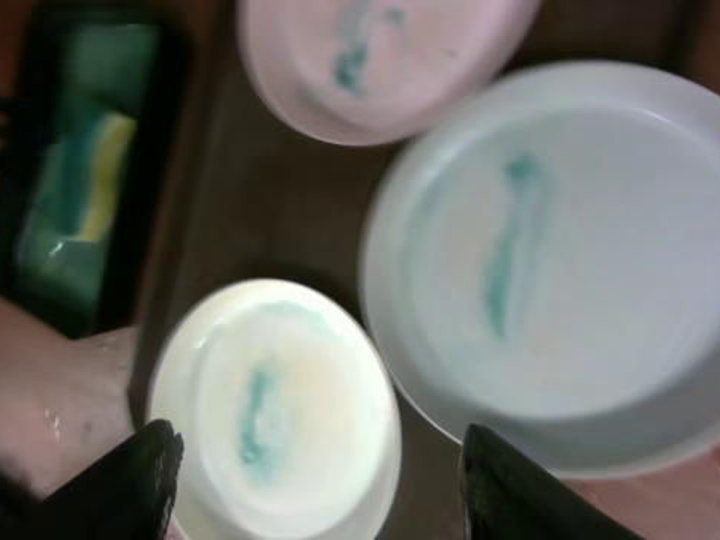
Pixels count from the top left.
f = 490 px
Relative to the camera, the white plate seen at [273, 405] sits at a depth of 32.6 cm.
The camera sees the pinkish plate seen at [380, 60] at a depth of 30.2 cm.
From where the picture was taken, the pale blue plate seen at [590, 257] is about 25.5 cm away.
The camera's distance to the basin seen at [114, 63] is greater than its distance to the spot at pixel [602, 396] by 17.2 cm.
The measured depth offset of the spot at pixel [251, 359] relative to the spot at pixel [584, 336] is 8.1 cm.
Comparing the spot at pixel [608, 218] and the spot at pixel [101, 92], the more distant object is the spot at pixel [101, 92].
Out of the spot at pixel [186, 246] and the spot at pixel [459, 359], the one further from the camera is the spot at pixel [186, 246].
